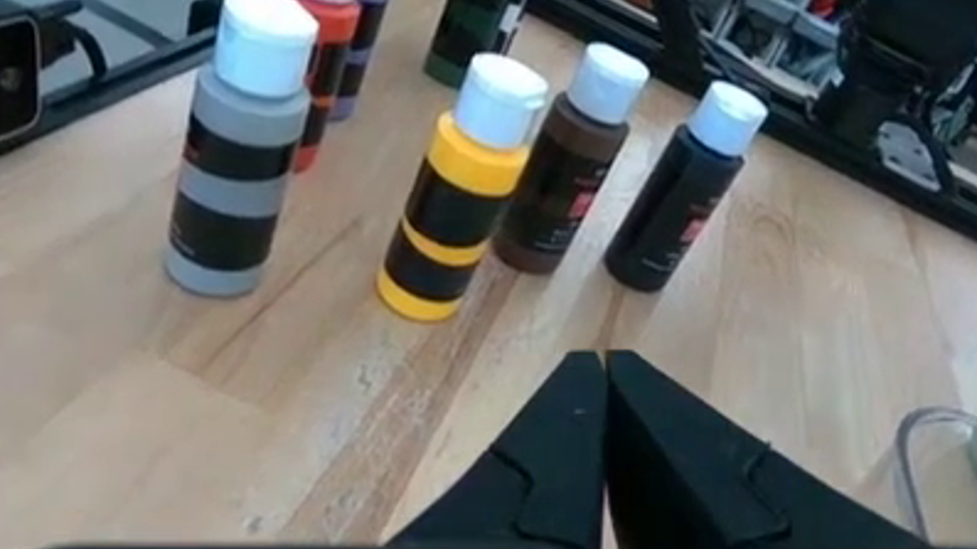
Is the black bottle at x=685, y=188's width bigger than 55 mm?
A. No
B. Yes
A. No
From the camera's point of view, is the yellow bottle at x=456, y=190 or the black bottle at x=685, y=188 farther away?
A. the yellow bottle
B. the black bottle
B. the black bottle
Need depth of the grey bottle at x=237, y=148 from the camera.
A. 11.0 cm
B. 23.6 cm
B. 23.6 cm
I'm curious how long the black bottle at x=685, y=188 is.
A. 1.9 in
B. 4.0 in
B. 4.0 in
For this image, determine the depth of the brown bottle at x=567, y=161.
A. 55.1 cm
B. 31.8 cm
B. 31.8 cm
